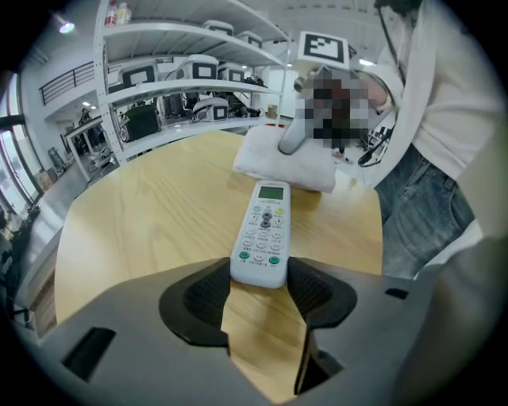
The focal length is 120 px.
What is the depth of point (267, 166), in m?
0.177
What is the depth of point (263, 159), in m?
0.176
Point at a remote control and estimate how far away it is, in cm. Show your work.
Pixel: (263, 231)
Edge pixels: (239, 230), (290, 236)
Size in the image = sqrt((290 - 239)^2 + (236 - 230)^2) = 51 px
Real size ≈ 4.6 cm
Distance = focal length * real size / size in the image = 120 * 4.6 / 51 = 10.8 cm
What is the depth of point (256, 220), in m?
0.113
